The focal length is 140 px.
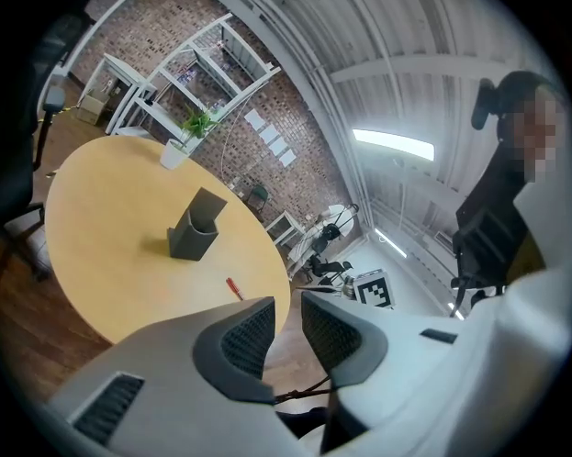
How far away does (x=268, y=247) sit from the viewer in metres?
0.76

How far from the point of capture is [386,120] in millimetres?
1323

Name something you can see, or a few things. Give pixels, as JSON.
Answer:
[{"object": "holder", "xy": [196, 230]}]

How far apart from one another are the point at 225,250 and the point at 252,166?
1.94 m

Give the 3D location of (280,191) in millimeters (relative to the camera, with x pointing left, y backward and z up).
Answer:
(98, -2439, 670)

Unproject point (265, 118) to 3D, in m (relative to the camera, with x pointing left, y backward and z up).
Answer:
(0.281, -1.652, 1.553)

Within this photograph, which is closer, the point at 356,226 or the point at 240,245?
the point at 240,245

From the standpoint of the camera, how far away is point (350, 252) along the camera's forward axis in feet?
14.27

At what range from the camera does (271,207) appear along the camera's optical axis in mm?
2575

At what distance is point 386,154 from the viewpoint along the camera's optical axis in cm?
178.9

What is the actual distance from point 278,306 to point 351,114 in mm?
2643

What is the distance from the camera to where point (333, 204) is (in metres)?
3.13

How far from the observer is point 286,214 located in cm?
260.6

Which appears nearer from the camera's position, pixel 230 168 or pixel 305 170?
pixel 230 168

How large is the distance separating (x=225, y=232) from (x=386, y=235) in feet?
13.10

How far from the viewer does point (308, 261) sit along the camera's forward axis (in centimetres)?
297.4

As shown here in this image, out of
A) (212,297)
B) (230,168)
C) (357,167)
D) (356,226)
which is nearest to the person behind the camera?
(212,297)

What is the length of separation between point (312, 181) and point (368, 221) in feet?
7.13
